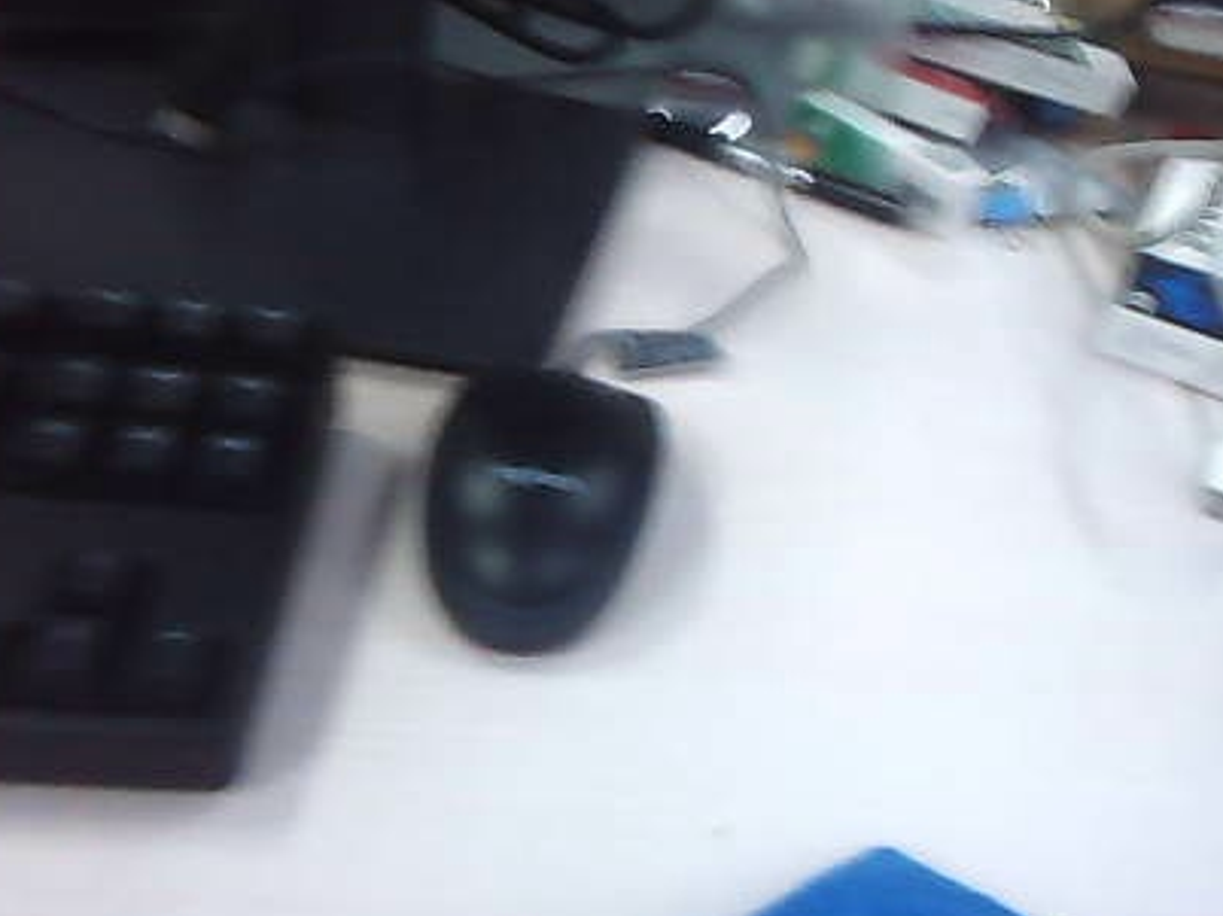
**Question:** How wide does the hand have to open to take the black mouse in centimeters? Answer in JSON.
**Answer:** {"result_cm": 5.4}

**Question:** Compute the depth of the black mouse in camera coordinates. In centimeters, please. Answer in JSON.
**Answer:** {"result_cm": 33.7}

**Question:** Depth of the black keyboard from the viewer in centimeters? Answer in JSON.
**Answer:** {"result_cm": 30.0}

